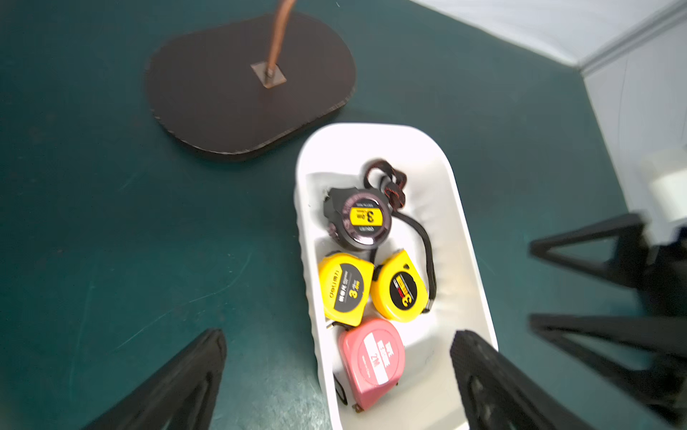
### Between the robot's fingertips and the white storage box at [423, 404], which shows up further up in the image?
the robot's fingertips

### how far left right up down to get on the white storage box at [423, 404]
8.0 centimeters to the right, then 17.2 centimeters down

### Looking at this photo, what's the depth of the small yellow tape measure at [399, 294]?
23.4 centimeters

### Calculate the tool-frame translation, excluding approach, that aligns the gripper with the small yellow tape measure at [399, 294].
5.8 centimeters to the right, then 8.7 centimeters down

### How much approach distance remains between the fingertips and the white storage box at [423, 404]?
6.4 centimeters

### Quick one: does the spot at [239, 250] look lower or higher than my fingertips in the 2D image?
higher

